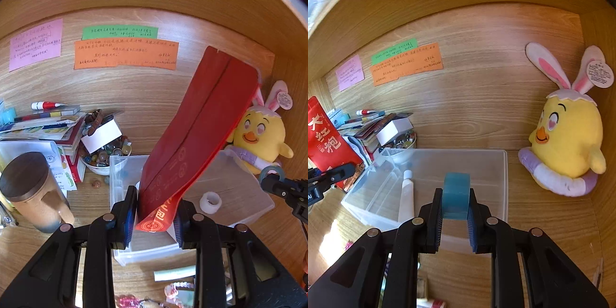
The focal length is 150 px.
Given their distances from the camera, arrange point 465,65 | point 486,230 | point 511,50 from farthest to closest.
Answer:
point 465,65 > point 511,50 > point 486,230

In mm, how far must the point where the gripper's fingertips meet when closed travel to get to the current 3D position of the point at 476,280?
133

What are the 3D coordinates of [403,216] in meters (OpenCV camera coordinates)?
(-0.100, 0.109, 0.224)

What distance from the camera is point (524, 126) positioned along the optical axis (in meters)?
0.315

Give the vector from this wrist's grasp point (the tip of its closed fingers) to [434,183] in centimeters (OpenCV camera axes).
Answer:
(-4.9, 2.2, 16.9)

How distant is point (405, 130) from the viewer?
34.3cm

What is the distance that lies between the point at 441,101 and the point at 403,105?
0.109 metres

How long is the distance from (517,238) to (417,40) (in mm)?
361

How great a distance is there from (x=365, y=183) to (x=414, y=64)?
12.76 inches

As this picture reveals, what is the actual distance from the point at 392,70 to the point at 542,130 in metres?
0.357

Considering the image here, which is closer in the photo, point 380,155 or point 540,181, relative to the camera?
point 540,181

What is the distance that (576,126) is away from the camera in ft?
0.498

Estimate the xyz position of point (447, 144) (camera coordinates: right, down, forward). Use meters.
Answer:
(-0.039, -0.025, 0.392)

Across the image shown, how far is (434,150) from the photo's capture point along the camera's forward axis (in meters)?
0.268

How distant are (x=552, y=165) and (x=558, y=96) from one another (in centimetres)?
10.7

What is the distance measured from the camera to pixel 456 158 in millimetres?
270

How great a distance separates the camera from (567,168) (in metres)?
0.169

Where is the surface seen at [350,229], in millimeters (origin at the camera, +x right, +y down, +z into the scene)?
(-233, 159, 210)

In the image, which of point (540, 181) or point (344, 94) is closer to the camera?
point (540, 181)

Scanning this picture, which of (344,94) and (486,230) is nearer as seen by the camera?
(486,230)

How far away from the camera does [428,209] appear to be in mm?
86

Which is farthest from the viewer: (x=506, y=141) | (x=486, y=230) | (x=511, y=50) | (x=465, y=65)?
(x=506, y=141)

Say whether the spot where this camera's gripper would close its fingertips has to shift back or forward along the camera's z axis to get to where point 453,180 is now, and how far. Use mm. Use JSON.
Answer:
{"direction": "back", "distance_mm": 21}

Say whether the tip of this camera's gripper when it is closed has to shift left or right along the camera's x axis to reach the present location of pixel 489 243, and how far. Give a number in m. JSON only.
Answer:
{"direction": "right", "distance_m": 0.021}

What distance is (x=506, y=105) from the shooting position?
0.973ft

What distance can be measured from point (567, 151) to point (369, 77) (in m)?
0.477

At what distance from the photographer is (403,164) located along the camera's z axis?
320 mm
